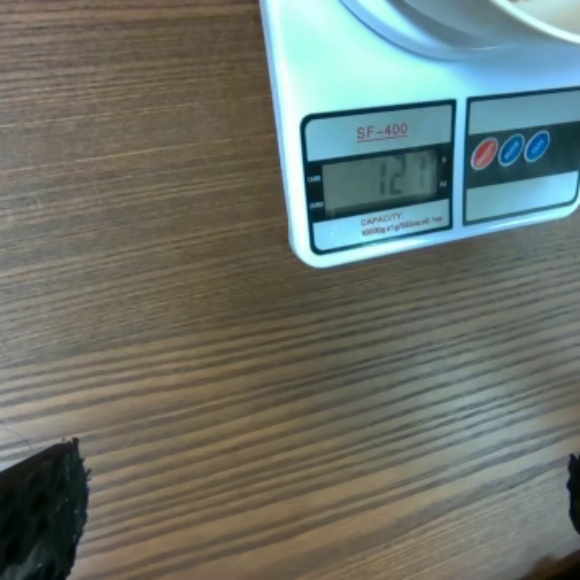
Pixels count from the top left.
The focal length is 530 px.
- How far forward of the tool tip is the scale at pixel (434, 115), along the tool axis? Use a full sentence.
- The remaining forward travel before the fingers are even with the scale is 15.2cm.
- Gripper needs to go left or right to reach the scale? Use a full sentence.
- To grasp the scale, the jaws have to slide right.
- In the wrist camera, up or down from the end effector centerline, how far is the scale? Use a full sentence.
- According to the wrist camera, the scale sits relative to the claw's center line at 4.2cm up.
